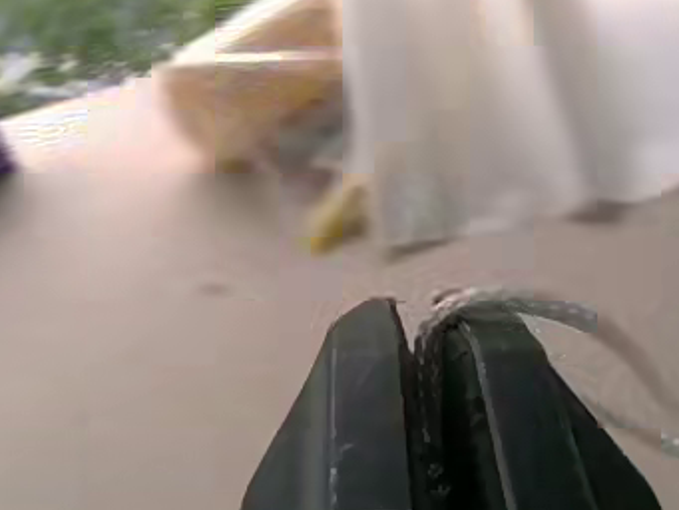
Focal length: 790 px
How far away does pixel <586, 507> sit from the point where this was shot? Its depth is about 6.3 centimeters.
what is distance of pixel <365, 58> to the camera 31.4 centimeters or so.
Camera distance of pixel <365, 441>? Roughly 6.8 centimeters.
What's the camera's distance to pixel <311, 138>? That's 36.5 centimeters.
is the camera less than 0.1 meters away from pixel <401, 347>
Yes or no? yes
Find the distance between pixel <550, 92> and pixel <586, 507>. It's about 24.7 centimeters.
